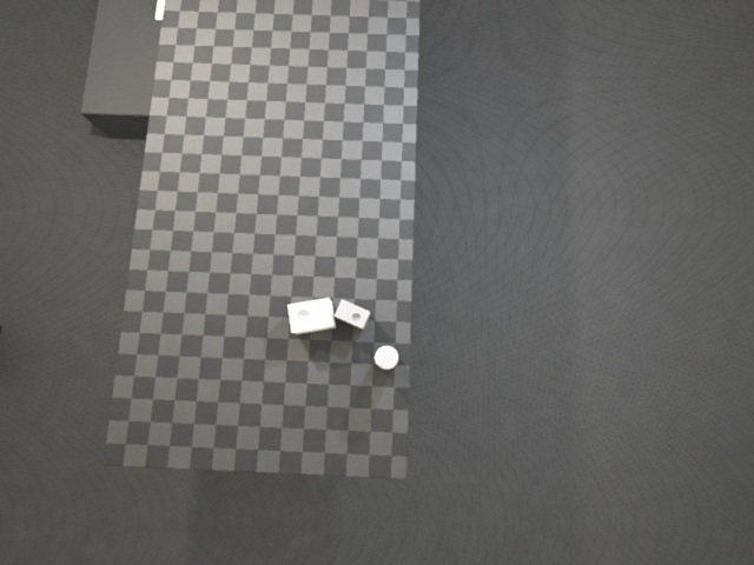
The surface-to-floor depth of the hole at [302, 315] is 14 mm.
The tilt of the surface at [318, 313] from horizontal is 0°.
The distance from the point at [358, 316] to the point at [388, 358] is 147 mm.
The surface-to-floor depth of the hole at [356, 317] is 10 mm.
